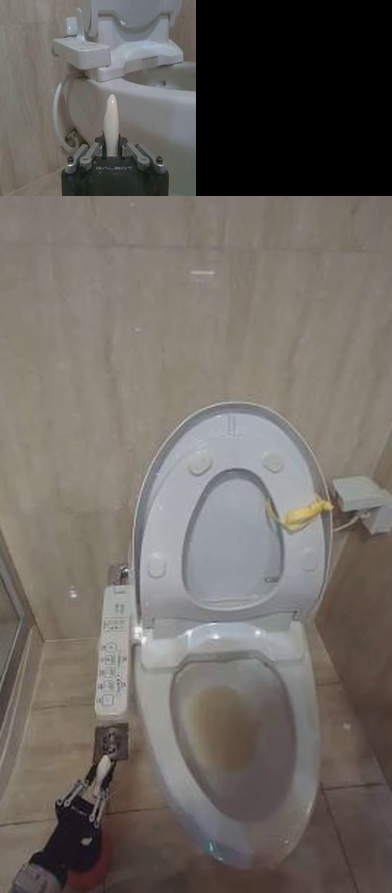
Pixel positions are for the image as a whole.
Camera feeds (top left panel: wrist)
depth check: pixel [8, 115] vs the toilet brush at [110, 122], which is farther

pixel [8, 115]

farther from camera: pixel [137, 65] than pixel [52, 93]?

No.

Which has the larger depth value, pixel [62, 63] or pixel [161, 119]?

pixel [62, 63]

